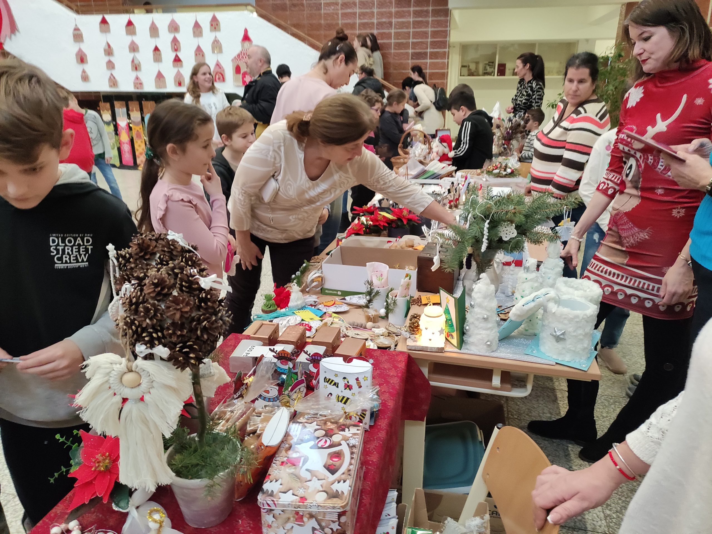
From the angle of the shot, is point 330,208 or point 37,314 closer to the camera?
point 37,314

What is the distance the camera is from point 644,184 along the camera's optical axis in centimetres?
162

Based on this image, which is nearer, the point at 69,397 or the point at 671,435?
the point at 671,435

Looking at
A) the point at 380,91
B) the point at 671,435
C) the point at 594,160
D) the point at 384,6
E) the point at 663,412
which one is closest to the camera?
the point at 671,435

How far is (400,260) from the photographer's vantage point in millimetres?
2199

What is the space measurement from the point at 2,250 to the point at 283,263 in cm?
138

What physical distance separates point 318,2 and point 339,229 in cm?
592

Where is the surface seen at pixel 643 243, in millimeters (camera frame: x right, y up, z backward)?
(1019, 82, -1644)

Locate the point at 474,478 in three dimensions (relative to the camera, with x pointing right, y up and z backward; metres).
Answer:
(0.41, -0.74, -1.62)

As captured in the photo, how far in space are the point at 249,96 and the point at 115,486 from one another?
443 cm

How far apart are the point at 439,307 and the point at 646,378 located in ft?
2.73

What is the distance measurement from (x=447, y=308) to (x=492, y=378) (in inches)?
11.6

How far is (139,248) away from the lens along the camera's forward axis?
719 mm

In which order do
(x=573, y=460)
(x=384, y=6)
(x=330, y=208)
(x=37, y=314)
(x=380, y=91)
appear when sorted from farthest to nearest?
(x=384, y=6), (x=380, y=91), (x=330, y=208), (x=573, y=460), (x=37, y=314)

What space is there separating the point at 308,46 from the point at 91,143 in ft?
13.8

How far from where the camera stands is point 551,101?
9.87 m

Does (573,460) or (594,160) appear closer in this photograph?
(573,460)

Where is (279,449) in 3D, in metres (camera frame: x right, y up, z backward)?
(-0.15, -0.36, -0.91)

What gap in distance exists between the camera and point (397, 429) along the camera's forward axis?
1.29 meters

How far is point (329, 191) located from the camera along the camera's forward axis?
83.3 inches

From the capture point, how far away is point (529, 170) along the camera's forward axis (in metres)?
3.80

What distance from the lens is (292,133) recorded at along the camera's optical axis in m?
1.95

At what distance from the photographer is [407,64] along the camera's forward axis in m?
8.24
